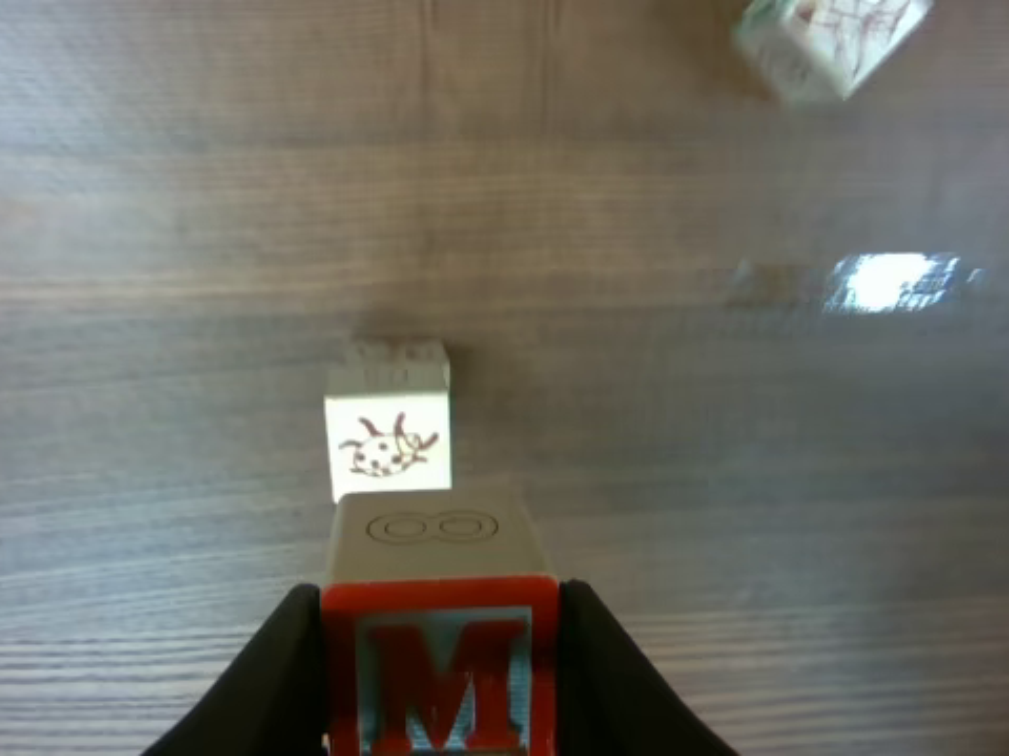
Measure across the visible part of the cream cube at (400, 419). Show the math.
Physical size ≈ 3.0 cm
Endpoints: (326, 421), (448, 418)
Size in the image = √((448 − 326)² + (421 − 418)²) = 122 px
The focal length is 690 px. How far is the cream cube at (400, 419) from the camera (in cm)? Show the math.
Distance from the camera = focal length × physical size ÷ size in the image = 690 × 3.0 ÷ 122 = 17.0 cm
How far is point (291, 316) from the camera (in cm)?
21.9
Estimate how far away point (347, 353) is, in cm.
22.3
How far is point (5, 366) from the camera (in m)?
0.216
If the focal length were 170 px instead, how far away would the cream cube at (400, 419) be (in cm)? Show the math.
Distance from the camera = focal length × physical size ÷ size in the image = 170 × 3.0 ÷ 122 = 4.2 cm
